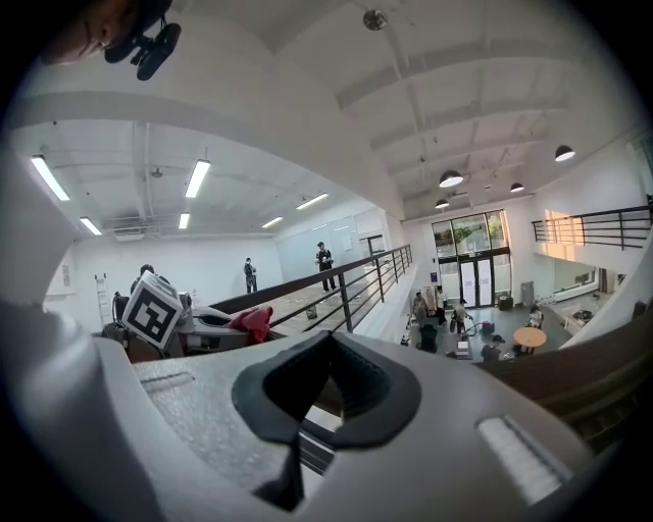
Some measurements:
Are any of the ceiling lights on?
Yes, several are lit.
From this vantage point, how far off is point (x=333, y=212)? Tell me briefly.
Roughly 17.6 ft from the viewpoint.
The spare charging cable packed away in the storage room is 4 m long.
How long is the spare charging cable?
The spare charging cable is 4 m long.
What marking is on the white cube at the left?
It has a black and white square fiducial-style marker on it.
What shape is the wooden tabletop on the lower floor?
The tabletop is round.
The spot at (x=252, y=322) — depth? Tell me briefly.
I'd say 0.8 ft.
